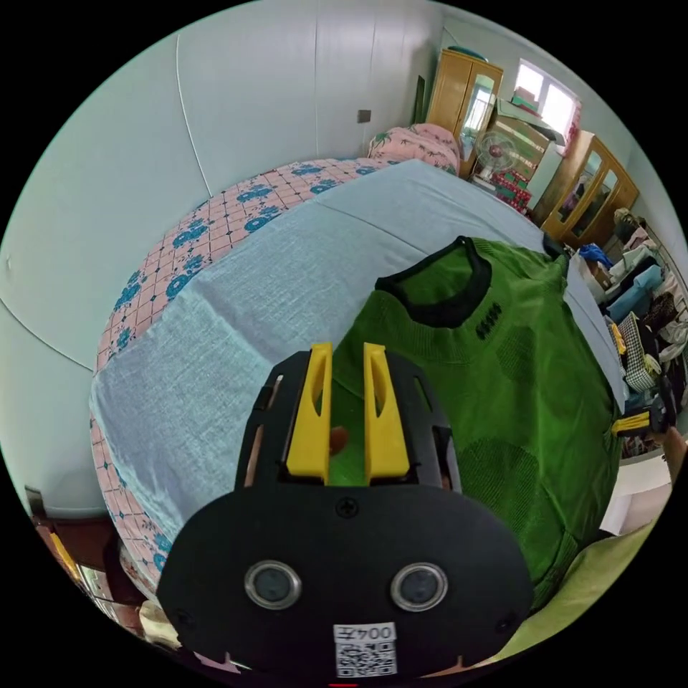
* **camera depth of the grey sheet at (251, 309) (inches):** 9
* **nearest to cam (the spot at pixel (497, 329)|the pink patterned cover at (179, 251)):** spot at pixel (497, 329)
* **the spot at pixel (398, 339) distance from lens (inches):** 8
* **depth to the spot at pixel (408, 319) (inches):** 8
* **camera depth of the green long sleeve at (502, 373) (inches):** 8
